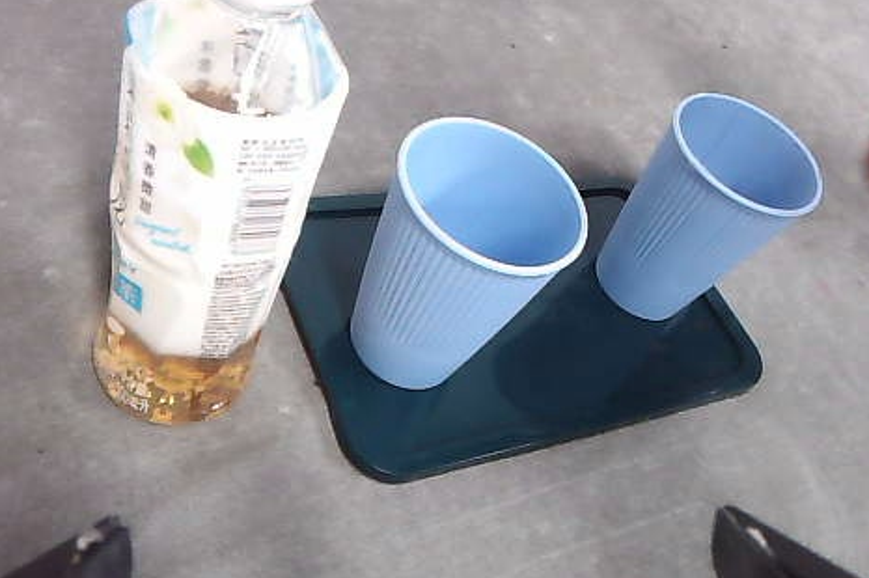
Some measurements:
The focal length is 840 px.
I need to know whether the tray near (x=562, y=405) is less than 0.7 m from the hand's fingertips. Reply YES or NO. YES
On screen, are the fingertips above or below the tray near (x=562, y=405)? below
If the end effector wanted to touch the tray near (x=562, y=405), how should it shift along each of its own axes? right by 0.070 m, then down by 0.116 m, then forward by 0.288 m
